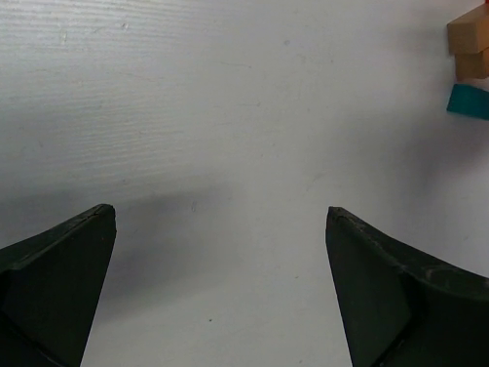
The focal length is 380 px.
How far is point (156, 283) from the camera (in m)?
0.248
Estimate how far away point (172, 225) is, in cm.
24.3
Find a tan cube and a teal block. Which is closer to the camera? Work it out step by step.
Tan cube: pixel (485, 25), depth ≈ 30.0 cm
Teal block: pixel (471, 101), depth ≈ 33.6 cm
Comparison: 30.0 < 33.6
Closer: tan cube
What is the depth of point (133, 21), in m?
0.200
